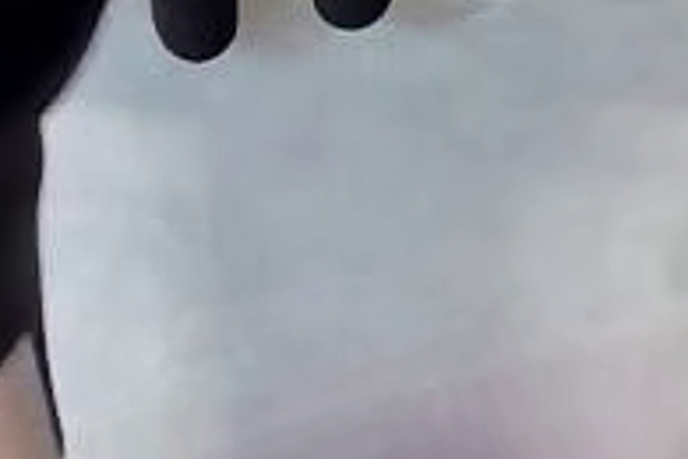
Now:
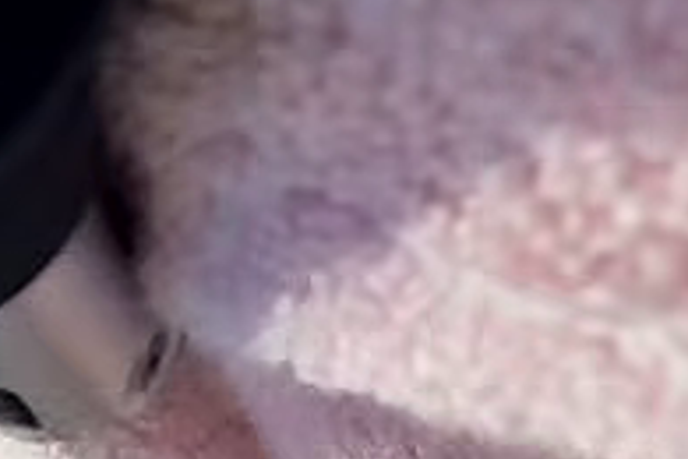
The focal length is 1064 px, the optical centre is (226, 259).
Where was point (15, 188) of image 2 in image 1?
on the gripper
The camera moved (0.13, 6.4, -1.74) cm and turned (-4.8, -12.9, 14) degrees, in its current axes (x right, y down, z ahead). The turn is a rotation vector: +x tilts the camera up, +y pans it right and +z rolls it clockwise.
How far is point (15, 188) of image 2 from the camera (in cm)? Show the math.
In image 1: it moves with the camera, so can't triangulate
Depth ≈ 8.2 cm
